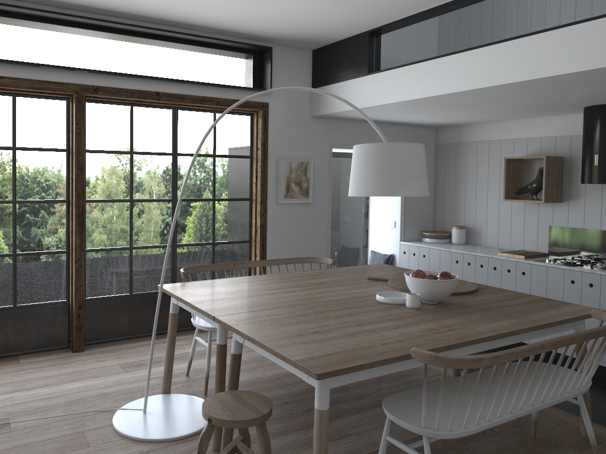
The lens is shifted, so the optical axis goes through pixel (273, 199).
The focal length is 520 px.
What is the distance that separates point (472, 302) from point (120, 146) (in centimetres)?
317

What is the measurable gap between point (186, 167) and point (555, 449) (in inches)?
142

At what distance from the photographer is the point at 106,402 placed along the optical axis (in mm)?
3431

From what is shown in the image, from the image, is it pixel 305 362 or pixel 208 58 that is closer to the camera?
pixel 305 362

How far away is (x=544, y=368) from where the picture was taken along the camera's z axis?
2876 millimetres

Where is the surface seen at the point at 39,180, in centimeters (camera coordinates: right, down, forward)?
(-194, -15, 434)

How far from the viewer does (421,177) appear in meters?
2.82

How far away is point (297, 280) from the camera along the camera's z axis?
12.4ft

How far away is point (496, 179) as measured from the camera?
5.79 m

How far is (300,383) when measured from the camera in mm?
3800

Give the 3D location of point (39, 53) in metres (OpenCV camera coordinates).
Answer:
(-1.91, -1.19, 4.28)

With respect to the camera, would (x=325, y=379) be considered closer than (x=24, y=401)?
Yes

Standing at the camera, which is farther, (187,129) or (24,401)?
(187,129)

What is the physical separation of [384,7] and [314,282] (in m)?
2.22

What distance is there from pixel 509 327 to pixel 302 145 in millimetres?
3231

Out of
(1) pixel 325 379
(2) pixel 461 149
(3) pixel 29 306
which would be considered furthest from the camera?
(2) pixel 461 149

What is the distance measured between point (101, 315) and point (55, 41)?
2390 millimetres

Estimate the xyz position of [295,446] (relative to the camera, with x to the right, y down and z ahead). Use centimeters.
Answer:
(13, 137, 290)

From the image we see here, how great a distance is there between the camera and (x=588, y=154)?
14.9 feet

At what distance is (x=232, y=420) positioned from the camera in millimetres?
2234

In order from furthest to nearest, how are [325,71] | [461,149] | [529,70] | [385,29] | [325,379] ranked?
[461,149], [325,71], [385,29], [529,70], [325,379]

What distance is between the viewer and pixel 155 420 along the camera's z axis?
316 centimetres

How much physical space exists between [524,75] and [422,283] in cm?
158
